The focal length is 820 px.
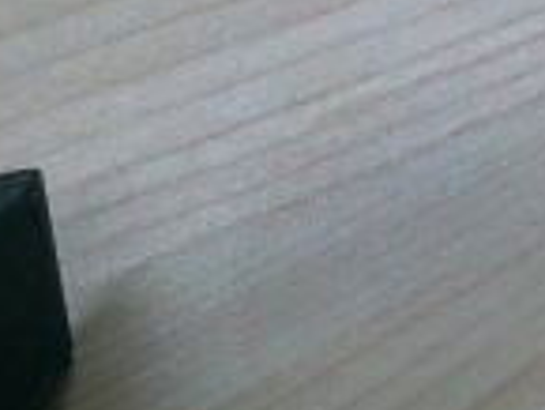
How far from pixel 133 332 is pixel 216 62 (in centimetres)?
3.8

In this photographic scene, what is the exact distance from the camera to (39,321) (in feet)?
0.27

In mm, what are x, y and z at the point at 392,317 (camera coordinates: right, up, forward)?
(14, -13, 96)

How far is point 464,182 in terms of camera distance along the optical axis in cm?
10.1

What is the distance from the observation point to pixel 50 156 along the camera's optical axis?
4.33 inches

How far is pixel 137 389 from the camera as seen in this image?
0.10 m

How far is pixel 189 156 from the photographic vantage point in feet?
0.35

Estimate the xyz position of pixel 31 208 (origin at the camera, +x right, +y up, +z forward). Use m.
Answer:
(-0.022, 0.000, 0.081)

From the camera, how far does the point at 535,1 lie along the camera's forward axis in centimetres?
11.1

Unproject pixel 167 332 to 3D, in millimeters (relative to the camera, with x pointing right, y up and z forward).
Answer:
(-12, -15, 99)

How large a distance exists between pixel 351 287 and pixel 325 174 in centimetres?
1.5

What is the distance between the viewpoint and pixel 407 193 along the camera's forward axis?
102 millimetres

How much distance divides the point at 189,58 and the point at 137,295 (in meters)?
0.03

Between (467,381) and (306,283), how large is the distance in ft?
0.07

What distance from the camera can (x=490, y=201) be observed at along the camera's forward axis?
0.10 metres

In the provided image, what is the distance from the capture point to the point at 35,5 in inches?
4.73
